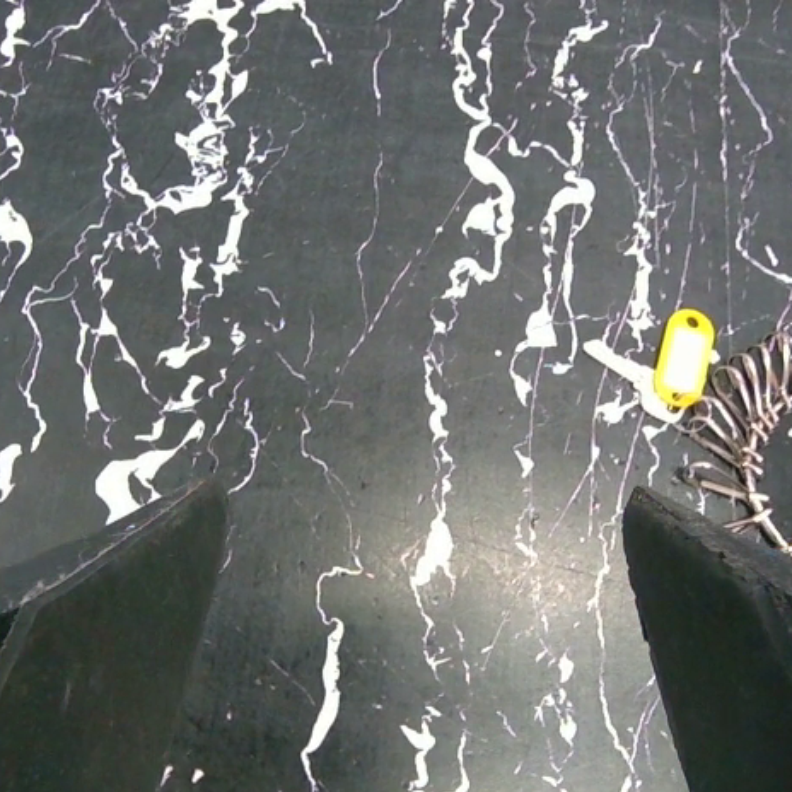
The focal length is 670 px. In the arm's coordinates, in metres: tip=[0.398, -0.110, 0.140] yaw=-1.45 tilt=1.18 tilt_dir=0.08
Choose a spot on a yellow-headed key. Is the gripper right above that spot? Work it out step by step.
Yellow-headed key: pixel (681, 357)
Spot straight below the gripper: (397, 557)
Error right in the image ≈ 0.124 m
Error up in the image ≈ 0.088 m
Image right, in the arm's axes = (cos(yaw), sin(yaw)) = (cos(-1.45), sin(-1.45)) = (0.121, -0.993)
Image up, in the arm's axes = (-sin(yaw), cos(yaw)) = (0.993, 0.121)
Move = error right · image right + error up · image up = 0.124 · (0.121, -0.993) + 0.088 · (0.993, 0.121) = (0.102, -0.112) m
Goal = tip + move = (0.398, -0.110) + (0.102, -0.112) = (0.500, -0.222) m
Length of the move = √(0.102² + (-0.112)²) = 0.151 m
Lined up (within 0.02 m)? 0.151 ≥ 0.02, so no
